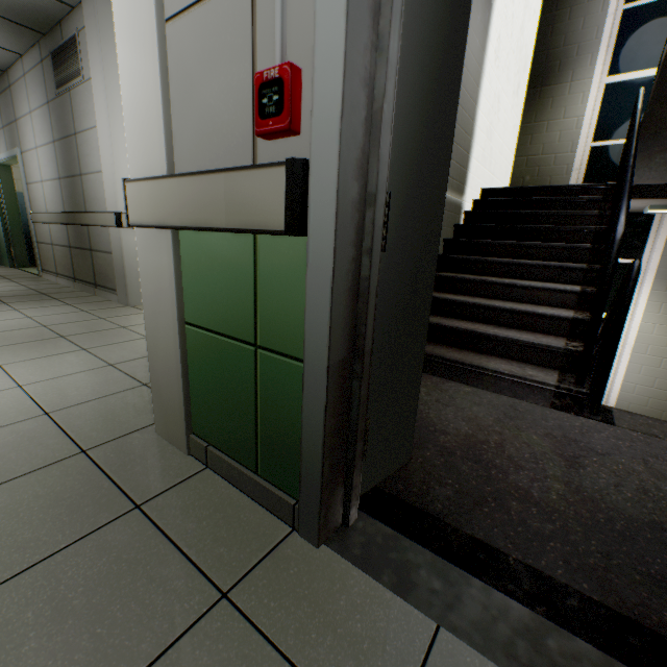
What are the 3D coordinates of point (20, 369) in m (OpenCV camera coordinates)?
(-2.13, 0.24, 2.27)

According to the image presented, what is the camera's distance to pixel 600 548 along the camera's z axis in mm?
1135

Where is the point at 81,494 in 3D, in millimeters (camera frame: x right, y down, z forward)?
(-937, 600, 1242)

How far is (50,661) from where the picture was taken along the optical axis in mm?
763

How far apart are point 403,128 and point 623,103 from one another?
21.0ft

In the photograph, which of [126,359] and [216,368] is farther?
[126,359]

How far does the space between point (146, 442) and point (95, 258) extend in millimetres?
4277

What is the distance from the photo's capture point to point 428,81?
102 cm

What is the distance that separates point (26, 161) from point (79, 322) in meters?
4.35

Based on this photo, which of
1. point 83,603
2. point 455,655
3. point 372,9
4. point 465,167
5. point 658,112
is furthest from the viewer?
point 465,167

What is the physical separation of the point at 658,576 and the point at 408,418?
35.0 inches

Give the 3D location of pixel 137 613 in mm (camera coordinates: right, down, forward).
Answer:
(-511, 728, 868)

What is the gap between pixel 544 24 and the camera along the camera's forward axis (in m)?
5.20

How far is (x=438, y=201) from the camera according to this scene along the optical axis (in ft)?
3.94

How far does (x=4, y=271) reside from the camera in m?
6.73

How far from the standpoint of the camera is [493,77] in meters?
4.04

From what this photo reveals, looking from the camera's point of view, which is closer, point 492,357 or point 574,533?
point 574,533

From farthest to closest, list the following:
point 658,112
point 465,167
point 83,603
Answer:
point 465,167 > point 658,112 > point 83,603

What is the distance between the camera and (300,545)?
1085 millimetres

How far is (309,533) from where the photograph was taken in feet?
3.57

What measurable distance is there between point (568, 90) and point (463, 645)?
7112mm

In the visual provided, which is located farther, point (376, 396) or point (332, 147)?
point (376, 396)

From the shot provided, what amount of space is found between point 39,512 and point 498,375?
2.44 m
